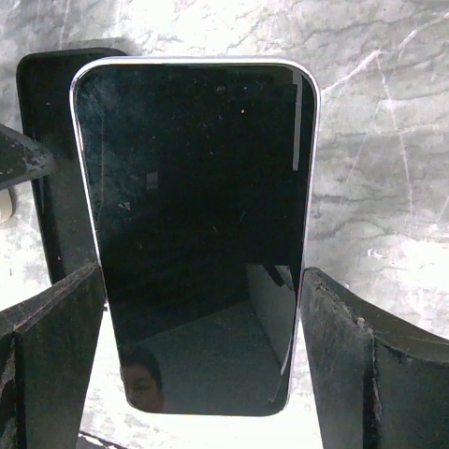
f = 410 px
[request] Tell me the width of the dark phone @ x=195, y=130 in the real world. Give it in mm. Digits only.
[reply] 69
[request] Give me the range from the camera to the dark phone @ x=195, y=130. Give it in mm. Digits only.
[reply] 121
